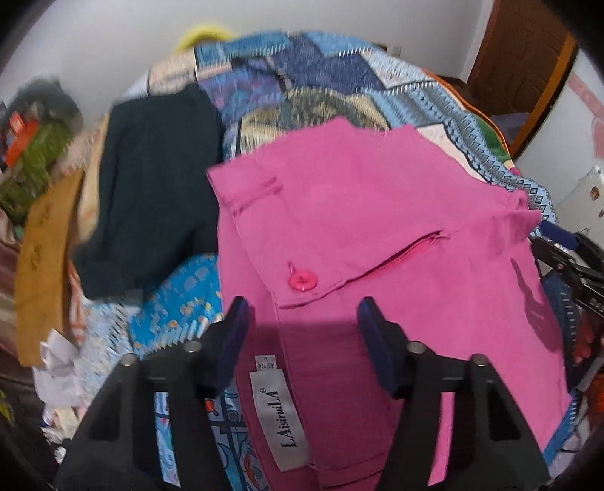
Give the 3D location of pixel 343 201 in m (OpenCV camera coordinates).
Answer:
(0.032, -0.033, 0.179)

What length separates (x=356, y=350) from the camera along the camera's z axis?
11.0cm

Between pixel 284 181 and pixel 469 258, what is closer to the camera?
pixel 469 258

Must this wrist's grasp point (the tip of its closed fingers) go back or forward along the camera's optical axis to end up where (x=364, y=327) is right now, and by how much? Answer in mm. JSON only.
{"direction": "back", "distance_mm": 30}

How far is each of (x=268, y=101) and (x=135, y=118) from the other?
0.217 m

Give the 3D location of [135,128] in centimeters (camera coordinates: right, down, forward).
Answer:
(-25.4, -17.4, 25.2)

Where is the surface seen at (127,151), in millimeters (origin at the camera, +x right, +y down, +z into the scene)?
(-256, -133, 247)

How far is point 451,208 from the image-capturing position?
0.572ft

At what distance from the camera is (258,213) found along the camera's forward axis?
0.581 ft

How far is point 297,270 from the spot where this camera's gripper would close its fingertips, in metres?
0.022

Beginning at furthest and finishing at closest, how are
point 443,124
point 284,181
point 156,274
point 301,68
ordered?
point 301,68 > point 443,124 > point 156,274 > point 284,181

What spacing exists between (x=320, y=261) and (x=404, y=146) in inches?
8.62

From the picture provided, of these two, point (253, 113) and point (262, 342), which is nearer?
point (262, 342)

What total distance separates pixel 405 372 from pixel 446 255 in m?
0.112

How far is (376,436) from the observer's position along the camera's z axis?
0.079 meters

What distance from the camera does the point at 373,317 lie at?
0.093 m

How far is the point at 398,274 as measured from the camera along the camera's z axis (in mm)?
142

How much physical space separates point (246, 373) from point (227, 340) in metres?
0.039

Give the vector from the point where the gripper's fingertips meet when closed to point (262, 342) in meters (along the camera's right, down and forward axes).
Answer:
(-0.022, 0.019, -0.013)

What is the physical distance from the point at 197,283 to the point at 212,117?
232 millimetres

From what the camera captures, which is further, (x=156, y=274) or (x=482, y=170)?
(x=482, y=170)

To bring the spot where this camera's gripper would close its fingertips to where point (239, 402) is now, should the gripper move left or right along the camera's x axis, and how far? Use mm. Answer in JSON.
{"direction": "left", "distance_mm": 36}

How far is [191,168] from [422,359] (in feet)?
0.871

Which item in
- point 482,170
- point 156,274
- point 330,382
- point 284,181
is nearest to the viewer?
point 330,382

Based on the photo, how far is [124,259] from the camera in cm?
21.5

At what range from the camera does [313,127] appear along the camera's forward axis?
0.237 meters

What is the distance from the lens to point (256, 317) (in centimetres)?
12.7
